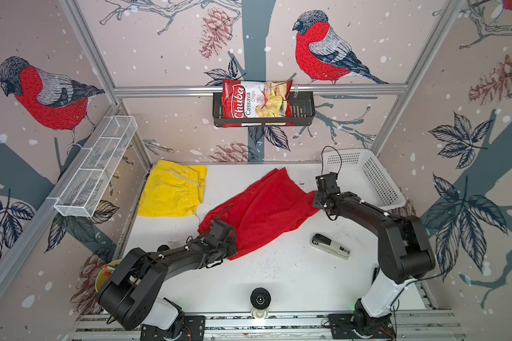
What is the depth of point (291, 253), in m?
0.915
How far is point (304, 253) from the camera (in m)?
0.919
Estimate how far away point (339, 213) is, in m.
0.699
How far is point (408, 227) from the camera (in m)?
0.534
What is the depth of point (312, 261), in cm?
89.8
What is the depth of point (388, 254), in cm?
50.0
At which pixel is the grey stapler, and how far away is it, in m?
(318, 241), 0.902 m
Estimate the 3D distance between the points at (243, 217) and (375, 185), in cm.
65.5
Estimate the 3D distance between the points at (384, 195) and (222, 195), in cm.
74.7
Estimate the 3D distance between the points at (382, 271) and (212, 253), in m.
0.438
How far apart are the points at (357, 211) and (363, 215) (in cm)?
2.5
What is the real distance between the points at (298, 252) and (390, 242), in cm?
46.5
